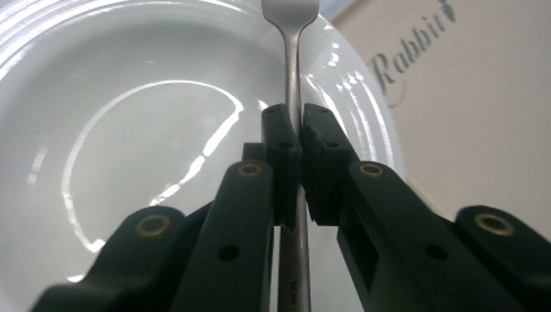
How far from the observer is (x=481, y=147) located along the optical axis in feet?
0.605

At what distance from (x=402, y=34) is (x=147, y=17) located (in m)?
0.160

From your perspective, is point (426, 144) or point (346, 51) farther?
point (426, 144)

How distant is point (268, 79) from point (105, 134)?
8.9cm

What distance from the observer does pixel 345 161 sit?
82 millimetres

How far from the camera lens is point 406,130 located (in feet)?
0.583

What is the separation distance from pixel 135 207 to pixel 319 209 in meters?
0.100

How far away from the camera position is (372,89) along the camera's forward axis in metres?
0.142

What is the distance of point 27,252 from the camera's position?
0.124 metres

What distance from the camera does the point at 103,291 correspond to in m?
0.044

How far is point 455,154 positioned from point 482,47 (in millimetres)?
84

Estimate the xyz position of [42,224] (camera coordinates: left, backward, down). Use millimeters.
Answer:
(108, -130, 32)

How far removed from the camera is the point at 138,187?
0.143 metres

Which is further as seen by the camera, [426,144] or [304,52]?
[426,144]

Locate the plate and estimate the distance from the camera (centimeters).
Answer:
(131, 130), 14.7 centimeters

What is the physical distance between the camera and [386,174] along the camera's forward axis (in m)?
0.076

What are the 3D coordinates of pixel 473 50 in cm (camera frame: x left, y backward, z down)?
(-14.1, -19.7, -7.4)
